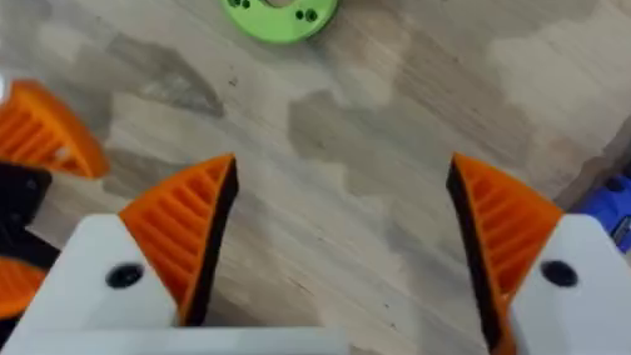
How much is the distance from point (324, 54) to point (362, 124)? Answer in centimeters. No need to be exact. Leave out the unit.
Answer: 6
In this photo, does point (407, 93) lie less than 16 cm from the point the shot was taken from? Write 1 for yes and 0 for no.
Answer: 0
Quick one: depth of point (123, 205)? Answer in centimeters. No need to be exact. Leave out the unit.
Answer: 44
